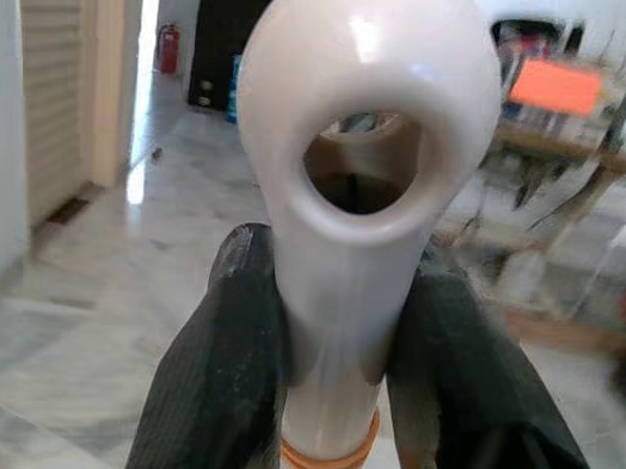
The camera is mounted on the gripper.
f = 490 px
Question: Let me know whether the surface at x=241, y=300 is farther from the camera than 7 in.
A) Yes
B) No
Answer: B

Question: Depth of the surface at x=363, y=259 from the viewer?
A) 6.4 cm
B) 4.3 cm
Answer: A

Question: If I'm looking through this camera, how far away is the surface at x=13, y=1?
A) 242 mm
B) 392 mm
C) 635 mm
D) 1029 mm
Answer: D

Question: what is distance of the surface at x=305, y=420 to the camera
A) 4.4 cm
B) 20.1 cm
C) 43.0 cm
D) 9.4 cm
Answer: D

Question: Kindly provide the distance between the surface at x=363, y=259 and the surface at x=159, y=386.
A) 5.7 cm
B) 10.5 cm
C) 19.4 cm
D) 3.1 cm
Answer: D

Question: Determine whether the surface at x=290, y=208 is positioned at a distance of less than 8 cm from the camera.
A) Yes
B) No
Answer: A

